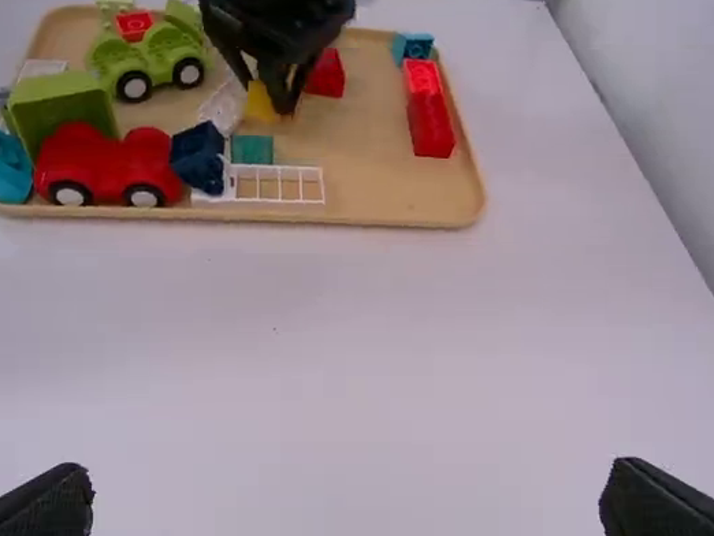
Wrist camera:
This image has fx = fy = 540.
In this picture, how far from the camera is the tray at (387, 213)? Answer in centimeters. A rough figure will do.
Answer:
It's roughly 42 cm from the lens.
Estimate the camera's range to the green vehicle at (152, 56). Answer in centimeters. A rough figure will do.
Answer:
Close to 47 cm.
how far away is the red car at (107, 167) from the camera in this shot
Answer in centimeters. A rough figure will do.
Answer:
About 36 cm from the camera.
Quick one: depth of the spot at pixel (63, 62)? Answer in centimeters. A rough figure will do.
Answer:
The camera is 46 cm from the spot at pixel (63, 62).
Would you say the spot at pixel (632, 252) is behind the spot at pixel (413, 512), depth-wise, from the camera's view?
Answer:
yes
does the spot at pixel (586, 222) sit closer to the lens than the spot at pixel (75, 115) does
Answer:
no
